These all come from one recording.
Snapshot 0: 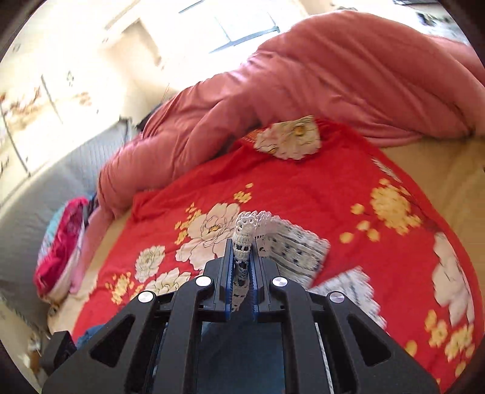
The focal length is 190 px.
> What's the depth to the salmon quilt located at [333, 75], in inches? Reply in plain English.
12.5 in from the camera.
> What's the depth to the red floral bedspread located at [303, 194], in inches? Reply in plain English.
It's roughly 12.2 in from the lens.
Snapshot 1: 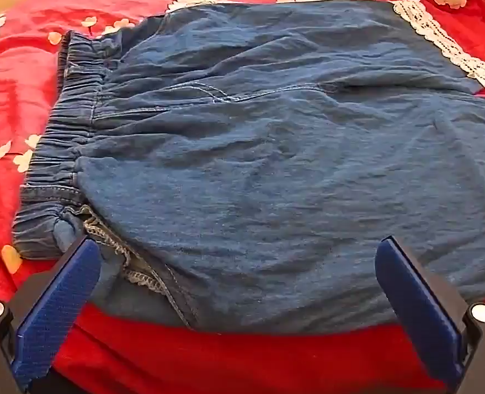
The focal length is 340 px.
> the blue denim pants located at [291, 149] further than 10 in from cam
No
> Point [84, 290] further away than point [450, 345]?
Yes
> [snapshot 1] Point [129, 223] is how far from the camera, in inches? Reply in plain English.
Estimated at 6.2 in.
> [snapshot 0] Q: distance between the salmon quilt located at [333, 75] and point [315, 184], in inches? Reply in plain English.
Roughly 10.6 in in a straight line.
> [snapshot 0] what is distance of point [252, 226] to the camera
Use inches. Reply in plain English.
I'd say 4.2 in.
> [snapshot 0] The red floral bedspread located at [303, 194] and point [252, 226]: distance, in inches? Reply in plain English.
I get 9.0 in.
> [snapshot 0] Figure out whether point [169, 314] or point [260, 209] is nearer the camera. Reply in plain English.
That's point [169, 314].
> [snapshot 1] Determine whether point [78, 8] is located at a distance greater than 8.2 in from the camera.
Yes
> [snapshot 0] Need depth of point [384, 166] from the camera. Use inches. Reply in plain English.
Roughly 9.8 in.
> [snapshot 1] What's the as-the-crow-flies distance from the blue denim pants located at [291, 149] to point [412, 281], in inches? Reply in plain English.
It comes to 5.7 in.
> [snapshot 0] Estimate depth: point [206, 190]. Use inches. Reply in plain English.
Maybe 19.6 in.
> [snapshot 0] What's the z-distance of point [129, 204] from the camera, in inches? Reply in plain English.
Somewhere near 30.9 in.
